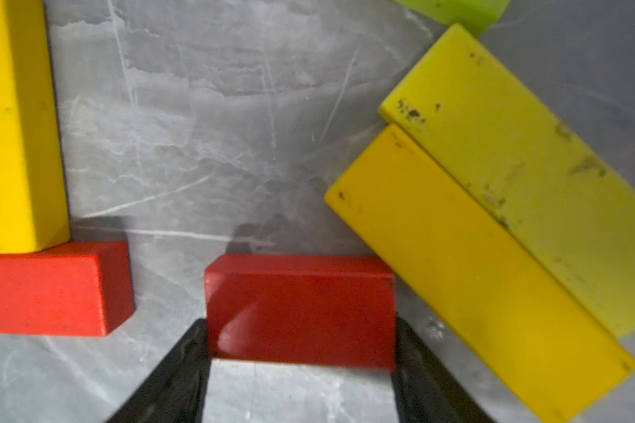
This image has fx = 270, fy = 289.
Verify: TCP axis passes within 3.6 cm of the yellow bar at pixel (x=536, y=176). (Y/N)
N
